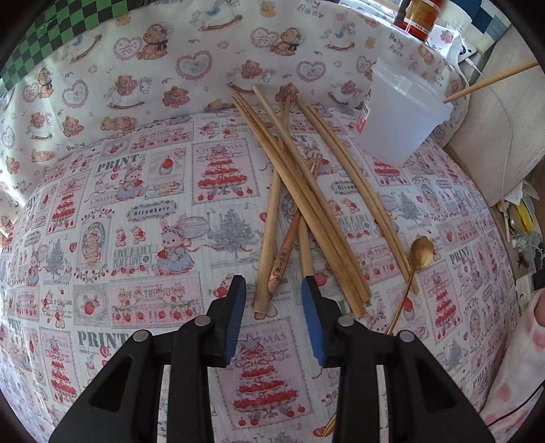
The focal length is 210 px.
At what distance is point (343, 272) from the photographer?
135 mm

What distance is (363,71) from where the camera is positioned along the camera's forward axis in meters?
0.196

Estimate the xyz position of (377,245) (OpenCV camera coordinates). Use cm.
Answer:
(8.9, 1.5, 15.9)

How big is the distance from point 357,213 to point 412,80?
142 millimetres

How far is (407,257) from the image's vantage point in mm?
155

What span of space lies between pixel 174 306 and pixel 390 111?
0.802 ft

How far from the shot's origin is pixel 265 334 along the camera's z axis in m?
0.120

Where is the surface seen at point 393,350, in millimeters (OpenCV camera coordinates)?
(48, 48, 62)

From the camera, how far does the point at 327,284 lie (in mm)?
140

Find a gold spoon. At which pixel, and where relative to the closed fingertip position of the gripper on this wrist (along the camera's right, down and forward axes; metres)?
(414,269), offset (0.122, 0.001, 0.016)

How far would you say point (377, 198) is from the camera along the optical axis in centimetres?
17.6

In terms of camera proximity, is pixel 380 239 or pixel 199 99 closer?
pixel 380 239

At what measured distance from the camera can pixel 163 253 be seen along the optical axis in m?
0.134

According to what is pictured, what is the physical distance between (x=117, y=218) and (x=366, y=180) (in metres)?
0.227

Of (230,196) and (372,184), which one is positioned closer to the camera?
(230,196)

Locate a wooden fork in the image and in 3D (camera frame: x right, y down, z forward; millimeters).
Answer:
[290, 245], at (13, 12, 142)

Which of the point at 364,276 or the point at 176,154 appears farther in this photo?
the point at 176,154

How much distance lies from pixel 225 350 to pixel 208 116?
0.753 feet

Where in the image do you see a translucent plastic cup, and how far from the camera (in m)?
(404, 112), 0.144 m

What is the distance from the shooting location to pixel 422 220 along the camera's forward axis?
7.09 inches
